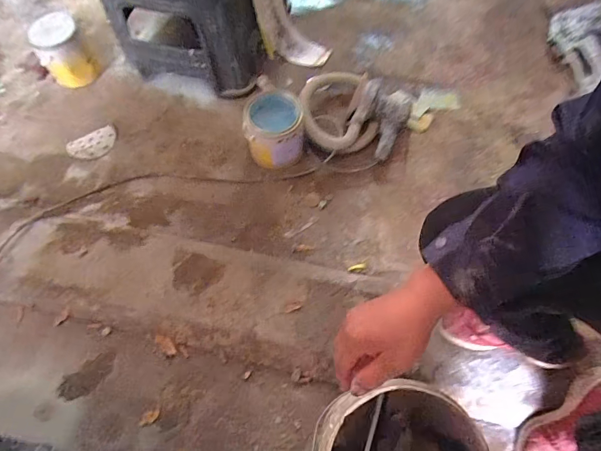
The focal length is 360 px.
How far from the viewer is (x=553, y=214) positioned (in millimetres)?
353

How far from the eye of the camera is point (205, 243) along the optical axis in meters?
0.963

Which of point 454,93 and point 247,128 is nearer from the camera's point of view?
point 247,128

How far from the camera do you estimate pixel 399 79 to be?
45.67 inches

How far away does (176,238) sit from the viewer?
3.186 ft

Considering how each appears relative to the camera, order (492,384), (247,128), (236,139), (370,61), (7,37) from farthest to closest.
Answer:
(7,37)
(370,61)
(236,139)
(247,128)
(492,384)

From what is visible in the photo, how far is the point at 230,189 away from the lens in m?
1.045

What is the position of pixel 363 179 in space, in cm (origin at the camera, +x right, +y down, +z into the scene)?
(18.0, -13.2, 104.4)

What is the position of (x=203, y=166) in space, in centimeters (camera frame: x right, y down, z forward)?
(-28.7, -17.6, 106.9)

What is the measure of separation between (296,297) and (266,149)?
0.412 meters

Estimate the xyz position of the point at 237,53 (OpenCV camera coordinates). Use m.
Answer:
(-0.196, -0.535, 1.124)

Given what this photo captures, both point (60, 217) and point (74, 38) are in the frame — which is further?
point (74, 38)

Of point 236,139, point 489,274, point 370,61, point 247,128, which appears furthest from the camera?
point 370,61

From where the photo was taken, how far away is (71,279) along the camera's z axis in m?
0.913

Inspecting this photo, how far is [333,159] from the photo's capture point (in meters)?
1.051

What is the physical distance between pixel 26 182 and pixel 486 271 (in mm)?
1244

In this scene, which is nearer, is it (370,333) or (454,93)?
(370,333)

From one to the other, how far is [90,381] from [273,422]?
442 millimetres

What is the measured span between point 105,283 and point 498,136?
1.185 m

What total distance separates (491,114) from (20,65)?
160.7 centimetres

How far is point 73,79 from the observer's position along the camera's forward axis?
3.960ft

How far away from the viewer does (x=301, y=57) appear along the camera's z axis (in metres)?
1.232

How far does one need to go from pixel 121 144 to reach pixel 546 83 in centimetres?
136.6
